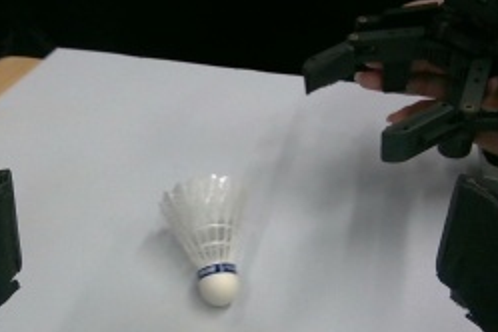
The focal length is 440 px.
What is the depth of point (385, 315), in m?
0.276
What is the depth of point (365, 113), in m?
0.446
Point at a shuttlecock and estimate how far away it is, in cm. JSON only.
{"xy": [209, 233], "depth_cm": 28.9}
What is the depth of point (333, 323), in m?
0.274
